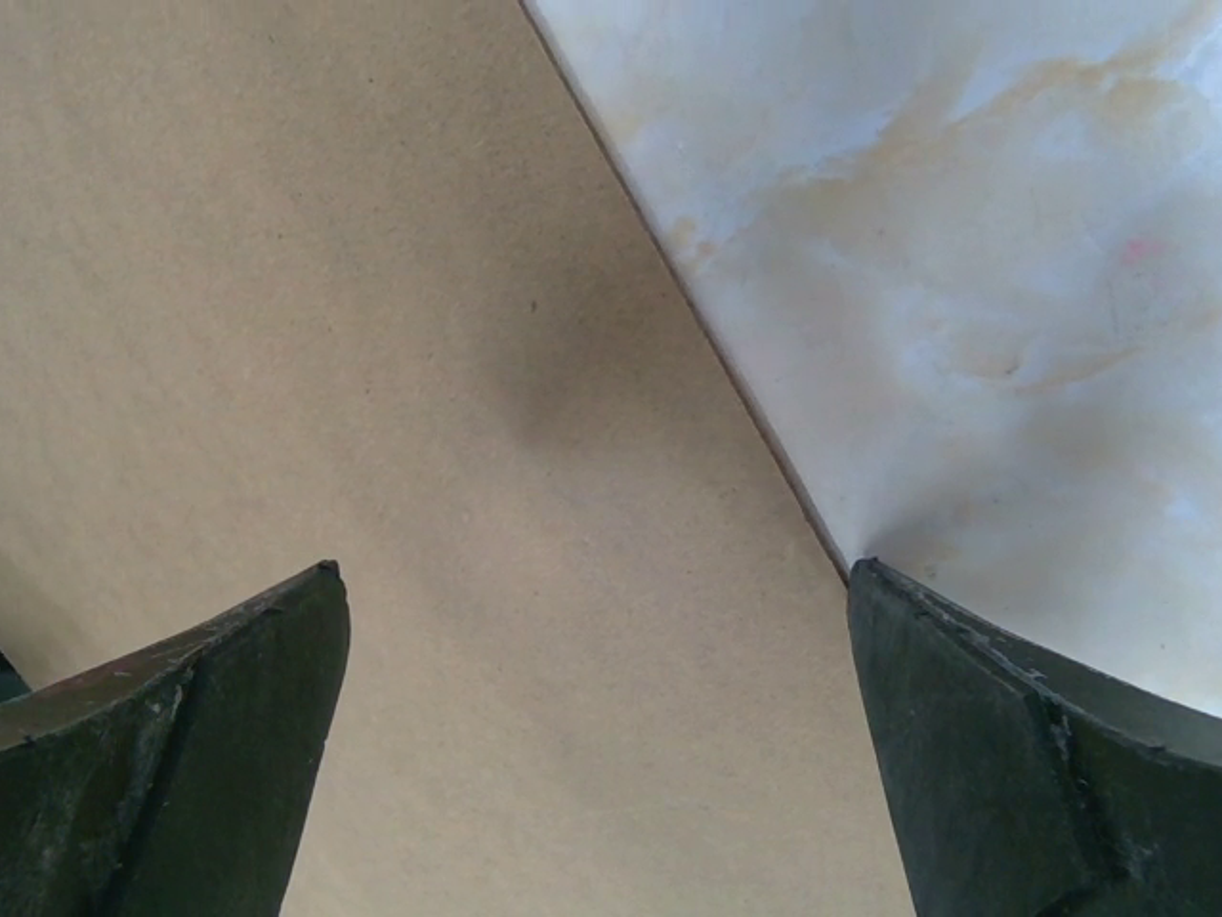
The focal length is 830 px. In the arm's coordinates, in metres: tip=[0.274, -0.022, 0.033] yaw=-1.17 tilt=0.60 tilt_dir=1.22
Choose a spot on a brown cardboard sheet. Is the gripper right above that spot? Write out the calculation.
Brown cardboard sheet: at (251, 316)
Going straight down, the gripper lands at: (646, 524)
Offset right in the picture: about -0.100 m
Offset up in the picture: about 0.029 m
Picture right, in the arm's axes = (cos(yaw), sin(yaw)) = (cos(-1.17), sin(-1.17)) = (0.390, -0.921)
Picture up, in the arm's axes = (-sin(yaw), cos(yaw)) = (0.921, 0.390)
Move = offset right * picture right + offset up * picture up = -0.100 * (0.390, -0.921) + 0.029 * (0.921, 0.390) = (-0.012, 0.103) m
Goal = tip + move = (0.274, -0.022) + (-0.012, 0.103) = (0.262, 0.081) m
Distance to move = sqrt((-0.012)^2 + 0.103^2) = 0.104 m
Lined up (within 0.02 m)? 0.104 >= 0.02, so no
